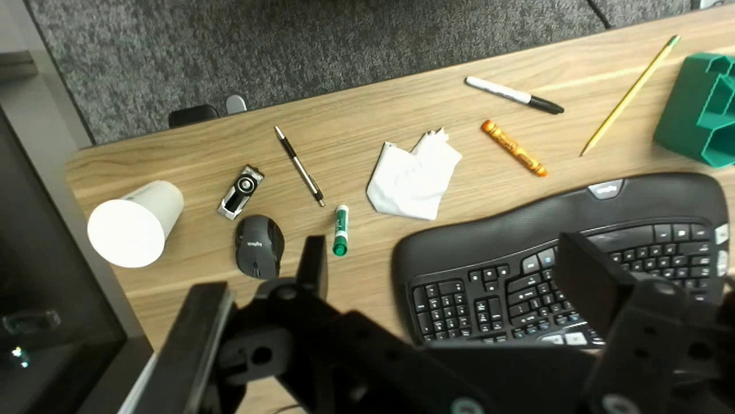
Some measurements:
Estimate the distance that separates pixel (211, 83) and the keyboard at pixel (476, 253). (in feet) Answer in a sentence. The direct distance between pixel (211, 83) and the keyboard at pixel (476, 253) works out to 3.4 ft.
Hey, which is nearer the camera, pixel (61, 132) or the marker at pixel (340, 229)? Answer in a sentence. Between pixel (61, 132) and the marker at pixel (340, 229), the one closer to the camera is the marker at pixel (340, 229).
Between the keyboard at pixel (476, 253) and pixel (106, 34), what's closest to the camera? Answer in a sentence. Of the keyboard at pixel (476, 253) and pixel (106, 34), the lower depth value goes to the keyboard at pixel (476, 253).
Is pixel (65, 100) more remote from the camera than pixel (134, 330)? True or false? false
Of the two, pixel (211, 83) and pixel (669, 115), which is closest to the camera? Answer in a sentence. For pixel (211, 83) versus pixel (669, 115), closer to the camera is pixel (669, 115).
